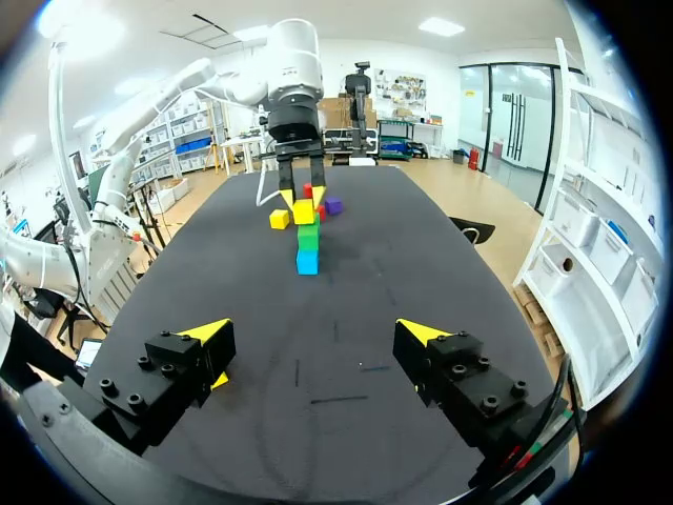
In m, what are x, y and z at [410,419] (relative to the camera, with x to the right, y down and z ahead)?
(0.089, 0.176, 0.158)

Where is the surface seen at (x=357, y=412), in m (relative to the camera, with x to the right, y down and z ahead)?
(0.035, 0.168, 0.173)

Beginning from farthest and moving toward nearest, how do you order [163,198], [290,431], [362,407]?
[163,198], [362,407], [290,431]

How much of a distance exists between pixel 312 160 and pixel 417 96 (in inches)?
192.61

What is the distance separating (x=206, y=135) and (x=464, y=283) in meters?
4.918

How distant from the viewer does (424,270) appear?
0.339 metres

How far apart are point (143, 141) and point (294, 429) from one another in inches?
165.62

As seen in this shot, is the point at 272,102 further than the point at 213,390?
Yes

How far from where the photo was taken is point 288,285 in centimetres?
33.0

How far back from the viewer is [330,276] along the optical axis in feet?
1.128

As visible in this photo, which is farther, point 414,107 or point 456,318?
point 414,107

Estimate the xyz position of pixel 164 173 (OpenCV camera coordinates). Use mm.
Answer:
(-3497, -1594, 3860)

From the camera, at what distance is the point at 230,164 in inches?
145.03

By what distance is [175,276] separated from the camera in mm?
351

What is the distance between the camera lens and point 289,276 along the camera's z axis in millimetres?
348

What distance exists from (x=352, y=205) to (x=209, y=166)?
178.79 inches

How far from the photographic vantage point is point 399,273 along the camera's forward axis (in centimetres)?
34.0

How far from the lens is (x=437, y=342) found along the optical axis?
0.069 meters

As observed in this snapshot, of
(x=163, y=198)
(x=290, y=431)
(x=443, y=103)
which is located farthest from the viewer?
(x=443, y=103)

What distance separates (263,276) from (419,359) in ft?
0.998

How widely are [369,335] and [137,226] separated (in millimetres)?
715

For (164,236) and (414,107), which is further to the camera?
(414,107)

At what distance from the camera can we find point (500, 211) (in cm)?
209.0
